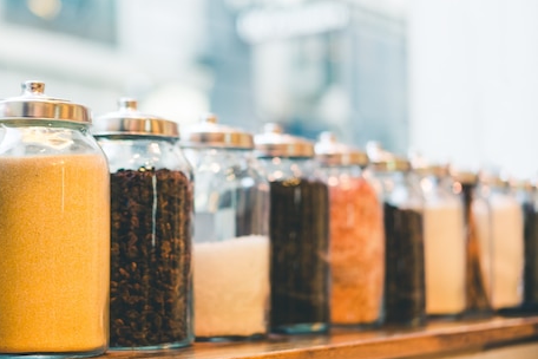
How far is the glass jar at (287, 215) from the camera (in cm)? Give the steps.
Edges: (277, 123), (295, 334)
Physical span ≈ 29.1 cm
Apparent span = √((295 − 277)² + (334 − 123)²) = 212 px
Focal length ≈ 900 px
Distance = focal length × physical span / apparent span = 900 × 29.1 / 212 = 123.5 cm
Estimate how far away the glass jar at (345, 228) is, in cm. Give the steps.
Edges: (332, 133), (350, 325)
Physical span ≈ 29.0 cm
Apparent span = √((350 − 332)² + (325 − 133)²) = 193 px
Distance = focal length × physical span / apparent span = 900 × 29.0 / 193 = 135.2 cm
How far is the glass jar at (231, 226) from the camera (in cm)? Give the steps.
Edges: (213, 114), (228, 339)
Physical span ≈ 29.2 cm
Apparent span = √((228 − 213)² + (339 − 114)²) = 225 px
Distance = focal length × physical span / apparent span = 900 × 29.2 / 225 = 116.8 cm
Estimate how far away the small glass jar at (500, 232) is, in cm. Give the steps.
Edges: (494, 173), (508, 308)
Physical span ≈ 26.3 cm
Apparent span = √((508 − 494)² + (308 − 173)²) = 136 px
Distance = focal length × physical span / apparent span = 900 × 26.3 / 136 = 174.0 cm
